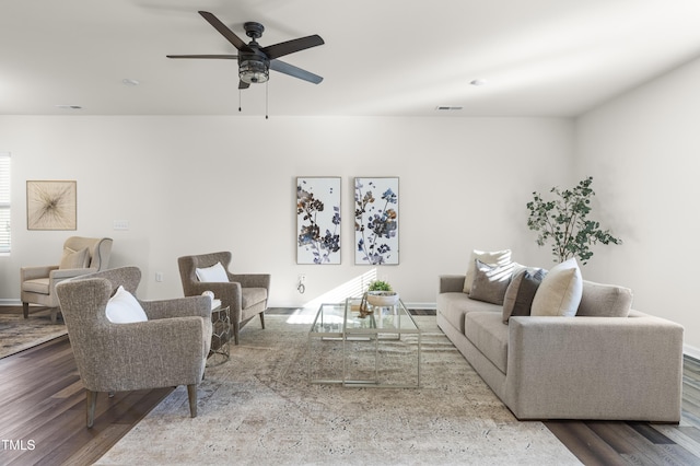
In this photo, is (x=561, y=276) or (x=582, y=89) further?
(x=582, y=89)

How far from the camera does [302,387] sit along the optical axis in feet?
8.21

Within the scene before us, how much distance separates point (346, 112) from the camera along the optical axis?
4.82m

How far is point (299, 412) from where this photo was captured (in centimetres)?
216

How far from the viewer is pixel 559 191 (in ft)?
16.5

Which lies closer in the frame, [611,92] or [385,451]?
[385,451]

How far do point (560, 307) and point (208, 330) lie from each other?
223 cm

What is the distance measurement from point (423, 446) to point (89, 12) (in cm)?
349

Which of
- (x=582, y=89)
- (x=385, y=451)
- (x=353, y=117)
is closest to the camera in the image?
(x=385, y=451)

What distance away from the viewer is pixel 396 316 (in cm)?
300

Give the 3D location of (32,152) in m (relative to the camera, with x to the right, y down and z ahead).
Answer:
(-4.37, -1.11, 5.03)

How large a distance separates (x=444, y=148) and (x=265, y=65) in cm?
315

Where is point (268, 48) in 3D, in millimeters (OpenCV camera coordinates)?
(-548, -1240, 2457)

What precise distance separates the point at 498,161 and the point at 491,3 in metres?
2.89

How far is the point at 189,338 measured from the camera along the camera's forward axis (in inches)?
80.5

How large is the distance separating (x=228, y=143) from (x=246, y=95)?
3.35ft

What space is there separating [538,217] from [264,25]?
407 centimetres

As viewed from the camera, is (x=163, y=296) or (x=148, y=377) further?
(x=163, y=296)

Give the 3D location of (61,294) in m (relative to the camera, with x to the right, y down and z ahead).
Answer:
(-1.51, 0.32, 1.92)

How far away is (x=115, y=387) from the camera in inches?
78.5

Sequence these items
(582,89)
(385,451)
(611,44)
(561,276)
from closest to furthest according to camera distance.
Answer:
(385,451), (561,276), (611,44), (582,89)

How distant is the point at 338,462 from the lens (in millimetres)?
1697

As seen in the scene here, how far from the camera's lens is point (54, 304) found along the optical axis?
410 centimetres
